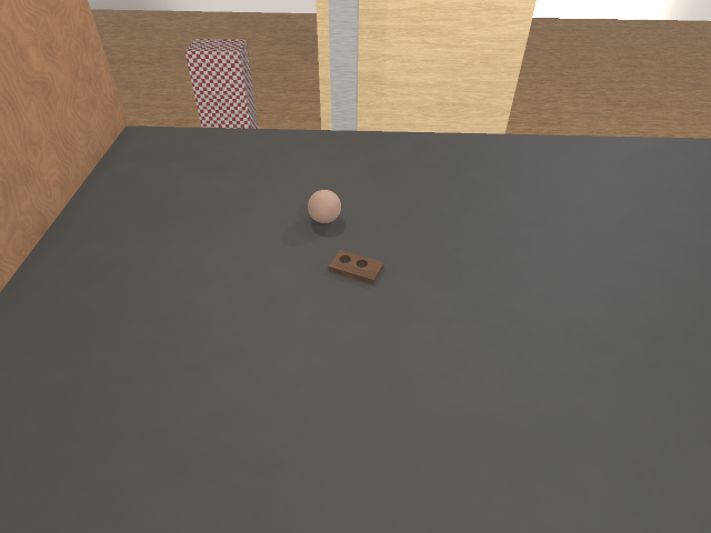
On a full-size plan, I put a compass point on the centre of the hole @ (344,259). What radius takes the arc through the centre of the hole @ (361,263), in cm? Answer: 3
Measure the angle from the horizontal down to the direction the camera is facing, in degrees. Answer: 43
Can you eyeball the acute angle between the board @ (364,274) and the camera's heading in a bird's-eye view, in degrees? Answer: 68
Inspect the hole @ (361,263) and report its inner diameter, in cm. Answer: 2
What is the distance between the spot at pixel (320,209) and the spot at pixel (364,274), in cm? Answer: 15
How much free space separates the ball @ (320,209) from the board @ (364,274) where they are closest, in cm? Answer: 7
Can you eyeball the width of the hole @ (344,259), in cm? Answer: 2
